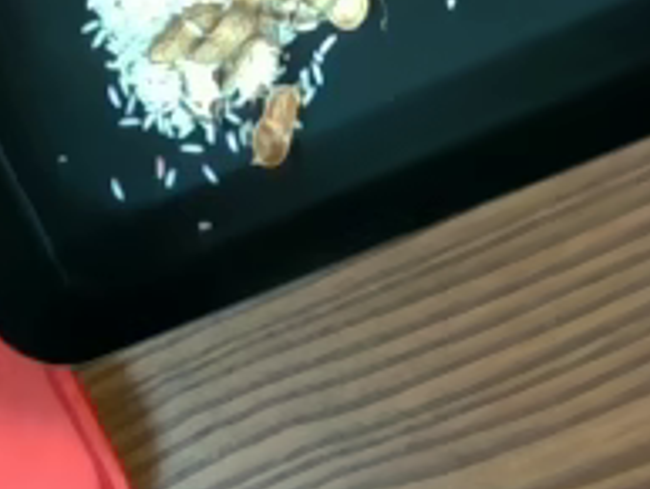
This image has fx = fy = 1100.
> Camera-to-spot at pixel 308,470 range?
36 centimetres.
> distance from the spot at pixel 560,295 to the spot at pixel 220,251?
10 centimetres.
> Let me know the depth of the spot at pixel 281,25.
31 centimetres.
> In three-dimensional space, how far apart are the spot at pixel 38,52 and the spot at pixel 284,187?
9 centimetres.
